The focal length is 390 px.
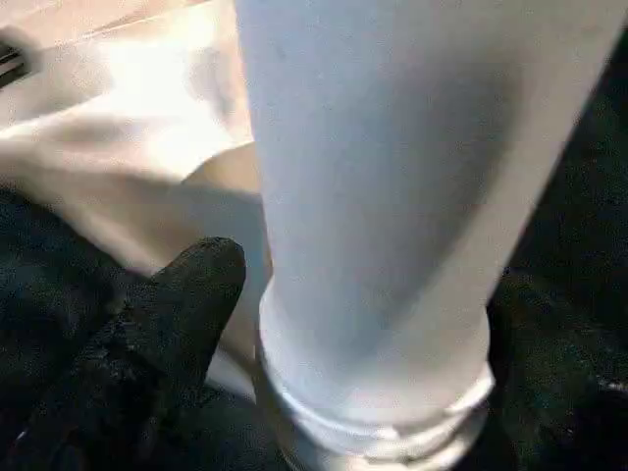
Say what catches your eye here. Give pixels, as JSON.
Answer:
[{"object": "ribbed collar", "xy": [381, 446]}]

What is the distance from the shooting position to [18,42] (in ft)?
0.89
